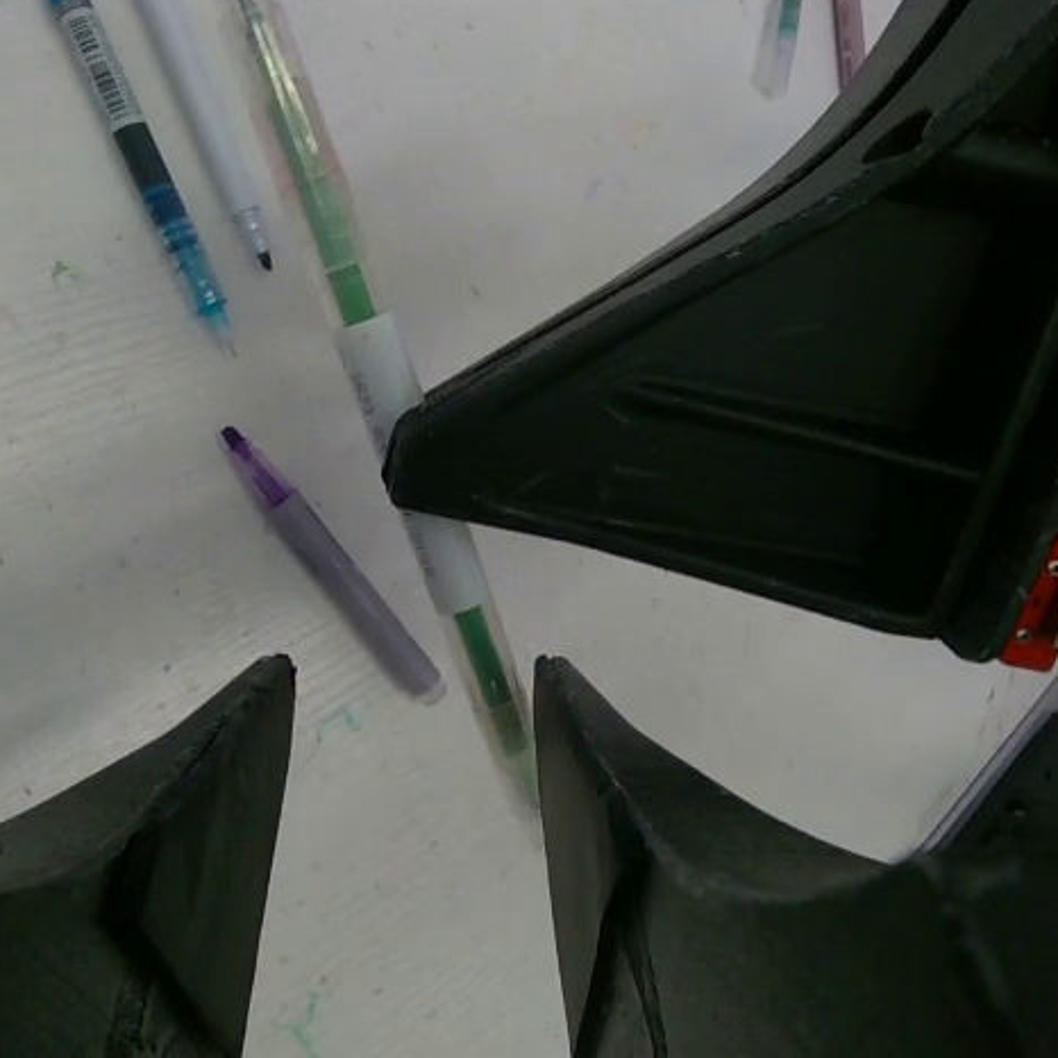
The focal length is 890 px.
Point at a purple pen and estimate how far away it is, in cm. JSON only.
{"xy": [298, 525], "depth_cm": 25.5}
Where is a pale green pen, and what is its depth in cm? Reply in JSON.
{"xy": [480, 643], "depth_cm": 14.3}
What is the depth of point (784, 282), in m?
0.113
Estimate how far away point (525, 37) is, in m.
0.316
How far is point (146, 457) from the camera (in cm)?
23.7
